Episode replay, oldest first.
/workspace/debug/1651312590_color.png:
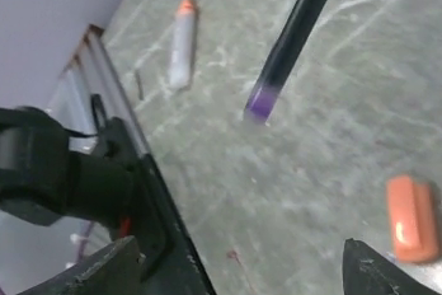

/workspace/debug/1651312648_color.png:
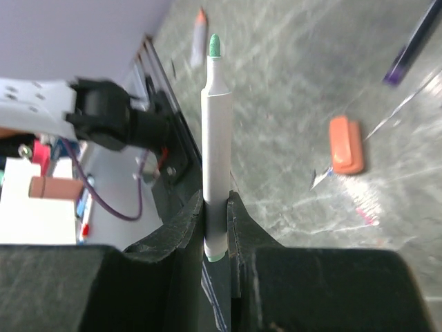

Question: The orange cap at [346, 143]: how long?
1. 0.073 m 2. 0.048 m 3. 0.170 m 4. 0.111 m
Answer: 2

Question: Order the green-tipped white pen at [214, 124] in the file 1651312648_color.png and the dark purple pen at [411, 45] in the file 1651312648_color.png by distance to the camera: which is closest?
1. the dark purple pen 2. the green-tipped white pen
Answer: 2

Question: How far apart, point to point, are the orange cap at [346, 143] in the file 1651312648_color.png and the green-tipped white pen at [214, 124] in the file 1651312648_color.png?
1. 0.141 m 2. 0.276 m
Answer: 1

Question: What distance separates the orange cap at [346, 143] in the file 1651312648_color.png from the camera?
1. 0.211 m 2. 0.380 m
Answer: 1

